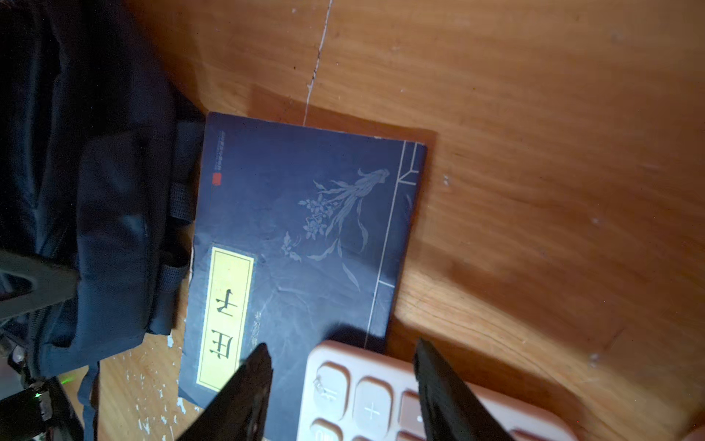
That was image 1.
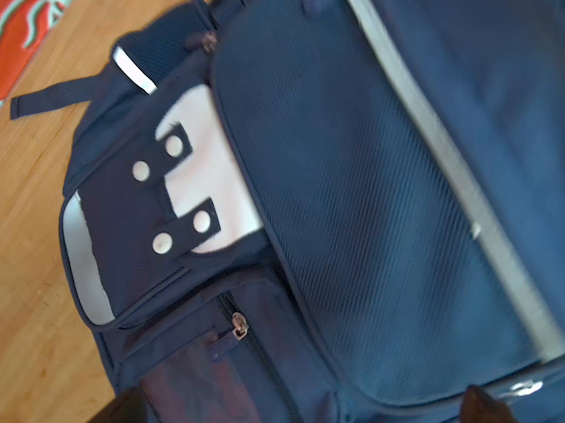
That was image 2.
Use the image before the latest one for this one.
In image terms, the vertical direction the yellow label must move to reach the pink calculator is down.
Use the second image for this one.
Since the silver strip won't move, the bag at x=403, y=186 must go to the left in the image to meet it.
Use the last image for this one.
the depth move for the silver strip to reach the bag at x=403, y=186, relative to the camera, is closer
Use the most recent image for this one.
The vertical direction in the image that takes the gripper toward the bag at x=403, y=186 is up.
